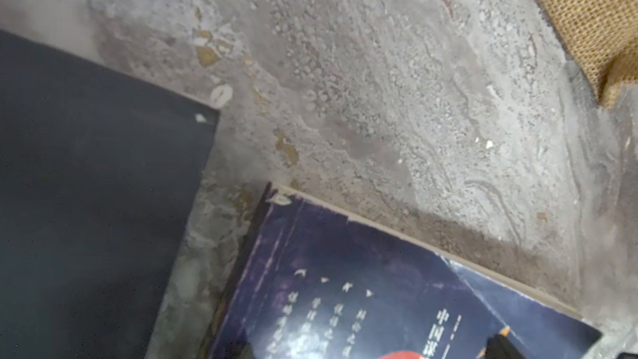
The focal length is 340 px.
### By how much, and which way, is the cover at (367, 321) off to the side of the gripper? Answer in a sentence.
Measured sideways from the fingers, the position of the cover at (367, 321) is 0.1 cm left.

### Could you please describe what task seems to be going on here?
The gripper seems to be positioned over a dark blue book, possibly to pick it up or move it, though the exact task isn't clear.

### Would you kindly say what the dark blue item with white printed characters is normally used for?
Reading

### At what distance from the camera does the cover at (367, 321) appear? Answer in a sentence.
Judging by eye, the cover at (367, 321) is 10.6 cm from the camera.

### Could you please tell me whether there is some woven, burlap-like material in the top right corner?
Yes, there is.

